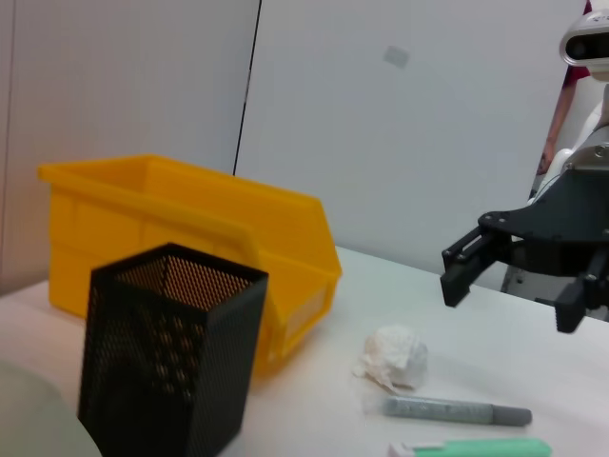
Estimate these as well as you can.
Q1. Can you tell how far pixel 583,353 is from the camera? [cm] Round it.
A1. 59 cm.

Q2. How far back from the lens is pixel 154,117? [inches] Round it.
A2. 25 in.

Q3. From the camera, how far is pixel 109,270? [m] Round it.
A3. 0.31 m.

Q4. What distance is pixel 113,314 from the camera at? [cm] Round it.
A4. 30 cm.

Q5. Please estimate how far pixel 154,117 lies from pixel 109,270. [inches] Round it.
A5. 14 in.

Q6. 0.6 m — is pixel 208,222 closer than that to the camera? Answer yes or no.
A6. Yes.

